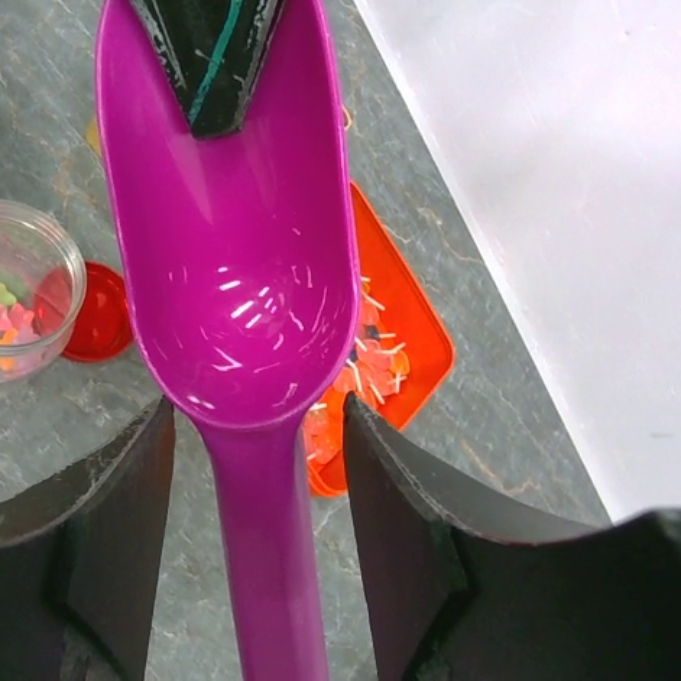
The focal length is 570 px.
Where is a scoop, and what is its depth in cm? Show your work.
Location: (234, 226)
Opposite edges: (137, 343), (356, 319)
Size in pixels = √((356 - 137)² + (343 - 319)²) = 220 px
Real size ≈ 5.5 cm
Distance = focal length × real size / size in pixels = 570 × 5.5 / 220 = 14.2 cm
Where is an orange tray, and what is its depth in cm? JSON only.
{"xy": [408, 315], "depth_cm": 48.2}
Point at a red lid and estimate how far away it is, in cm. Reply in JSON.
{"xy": [103, 334], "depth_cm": 35.9}
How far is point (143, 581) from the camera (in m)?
0.111
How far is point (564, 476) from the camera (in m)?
0.611
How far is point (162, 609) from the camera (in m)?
0.344
